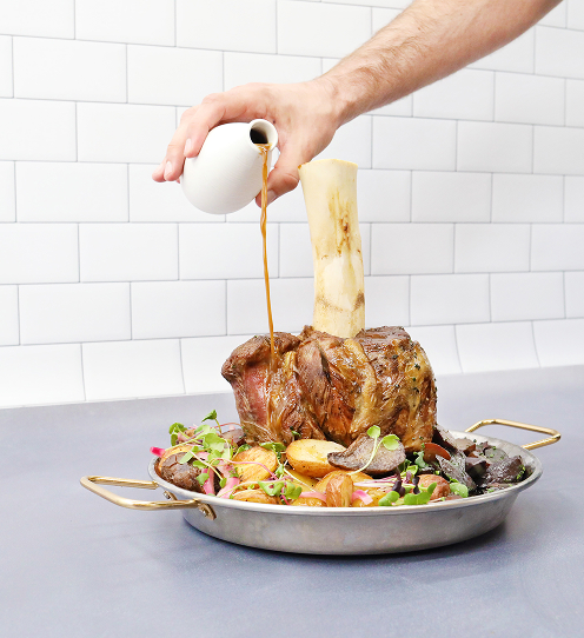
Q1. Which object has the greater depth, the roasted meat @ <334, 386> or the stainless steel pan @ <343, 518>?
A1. roasted meat

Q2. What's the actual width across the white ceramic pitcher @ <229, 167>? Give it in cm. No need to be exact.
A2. 6

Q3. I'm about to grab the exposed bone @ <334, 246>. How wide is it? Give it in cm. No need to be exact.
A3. 4

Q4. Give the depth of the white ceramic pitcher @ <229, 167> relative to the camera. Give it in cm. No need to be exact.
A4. 97

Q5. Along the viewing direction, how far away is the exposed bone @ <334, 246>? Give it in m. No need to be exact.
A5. 1.00

